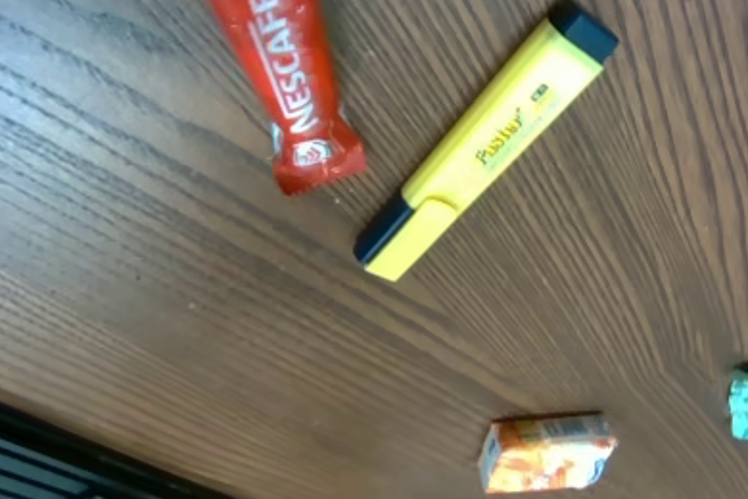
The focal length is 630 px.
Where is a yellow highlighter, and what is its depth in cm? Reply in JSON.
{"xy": [553, 66], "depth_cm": 19.3}
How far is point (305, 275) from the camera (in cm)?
27.1
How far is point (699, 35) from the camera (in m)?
0.20
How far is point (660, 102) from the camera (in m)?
0.22
